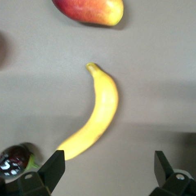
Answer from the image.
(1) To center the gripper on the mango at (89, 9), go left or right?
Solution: left
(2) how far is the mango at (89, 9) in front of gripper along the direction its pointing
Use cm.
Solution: 8.6
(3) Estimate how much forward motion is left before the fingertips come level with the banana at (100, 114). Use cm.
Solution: 10.2
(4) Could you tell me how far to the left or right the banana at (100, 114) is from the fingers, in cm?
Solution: left by 2.1
